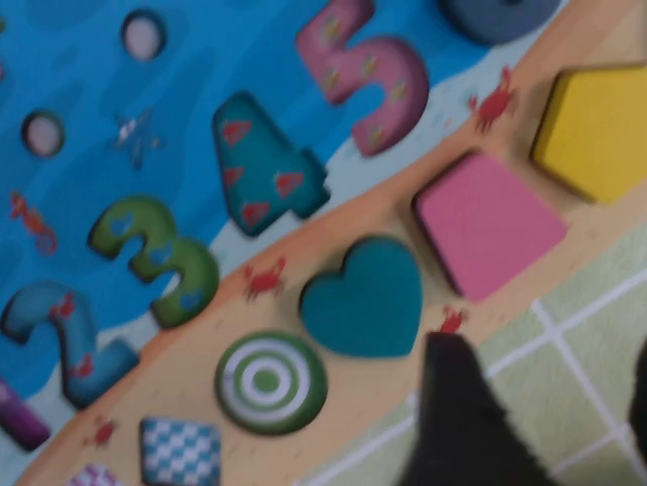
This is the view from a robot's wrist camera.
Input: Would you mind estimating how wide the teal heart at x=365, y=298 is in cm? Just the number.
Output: 3.6
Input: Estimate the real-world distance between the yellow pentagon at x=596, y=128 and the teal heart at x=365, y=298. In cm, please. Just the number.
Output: 7.8
